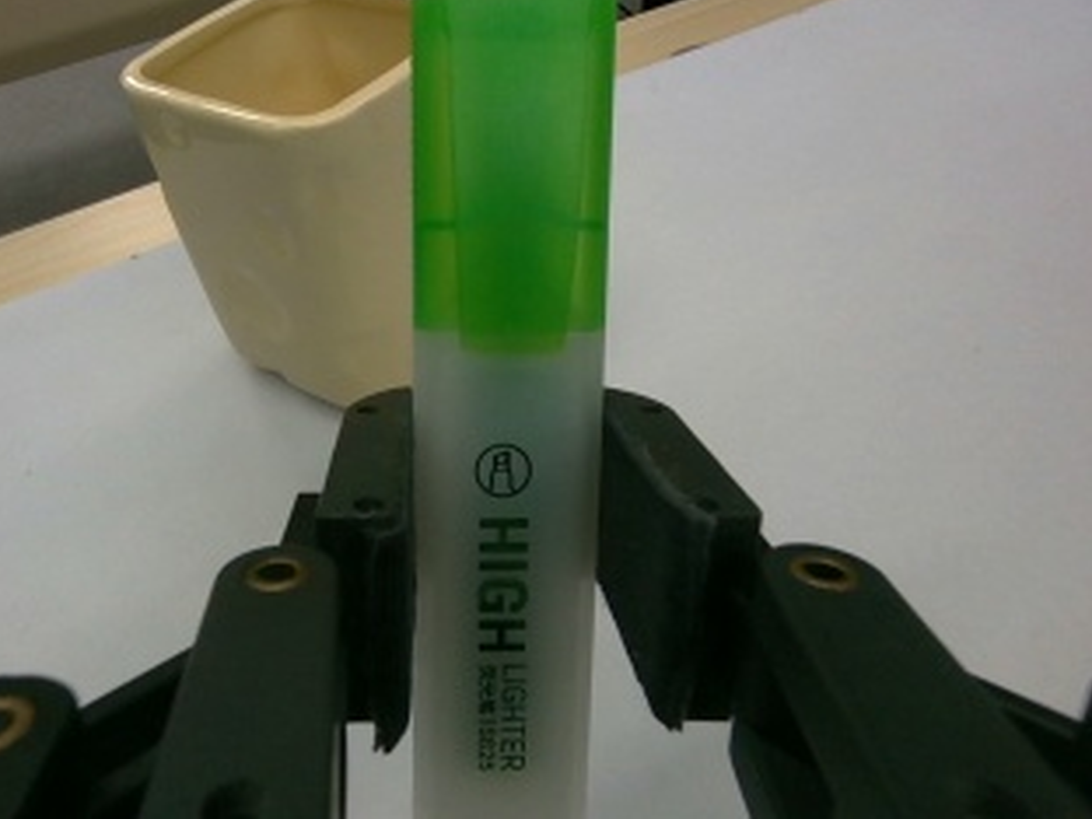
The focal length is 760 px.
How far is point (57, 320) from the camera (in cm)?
32.4
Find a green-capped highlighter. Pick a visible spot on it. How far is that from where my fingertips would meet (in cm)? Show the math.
Where the fingertips would meet: pixel (505, 449), depth ≈ 11.4 cm
Green-capped highlighter: pixel (516, 40), depth ≈ 7.7 cm
Ahead = object depth − fingertip depth = 7.7 − 11.4 = -3.7 cm
Right of the fingertips ≈ -0.2 cm
Down from the fingertips ≈ -4.4 cm
Straight-line distance = √(ahead² + right² + down²) = √((-3.7)² + (-0.2)² + (-4.4)²) = 5.8 cm
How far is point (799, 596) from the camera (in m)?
0.067
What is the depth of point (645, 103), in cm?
39.9
